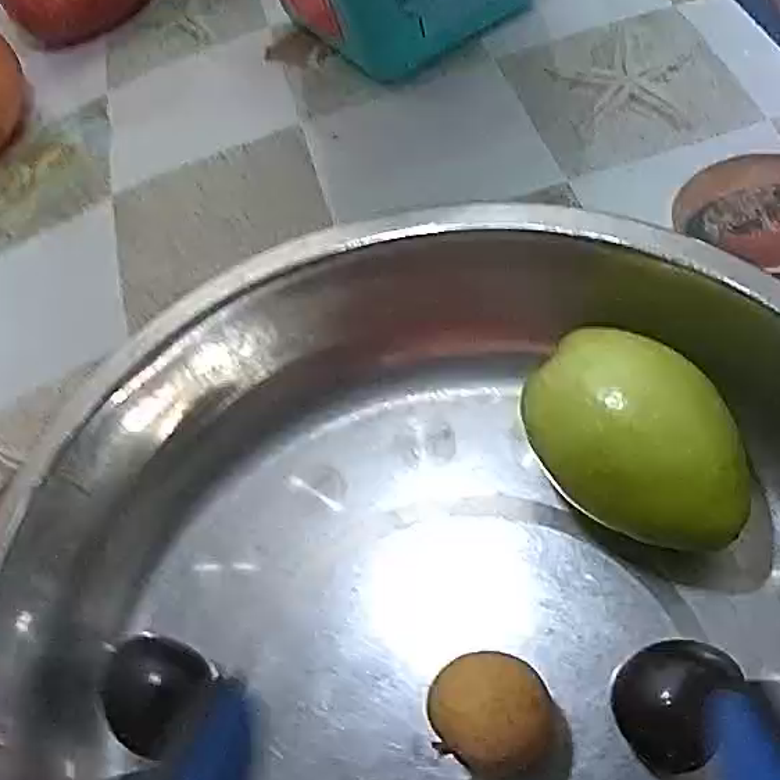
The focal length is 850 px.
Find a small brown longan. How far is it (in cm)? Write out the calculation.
Pixel: (486, 701)
Edge pixels: (468, 654), (513, 772)
Size in the image = √((513 − 468)² + (772 − 654)²) = 126 px
Real size ≈ 2.5 cm
Depth = focal length × real size / size in the image = 850 × 2.5 / 126 = 16.9 cm
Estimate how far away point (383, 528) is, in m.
0.199
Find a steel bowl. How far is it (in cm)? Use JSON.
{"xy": [301, 482], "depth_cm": 20.5}
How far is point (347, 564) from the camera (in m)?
0.197
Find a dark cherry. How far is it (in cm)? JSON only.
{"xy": [664, 683], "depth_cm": 16.0}
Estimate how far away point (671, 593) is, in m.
0.185
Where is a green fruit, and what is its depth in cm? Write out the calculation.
Pixel: (633, 432)
Edge pixels: (553, 354), (734, 536)
Size in the image = √((734 − 553)² + (536 − 354)²) = 257 px
Real size ≈ 5.2 cm
Depth = focal length × real size / size in the image = 850 × 5.2 / 257 = 17.2 cm
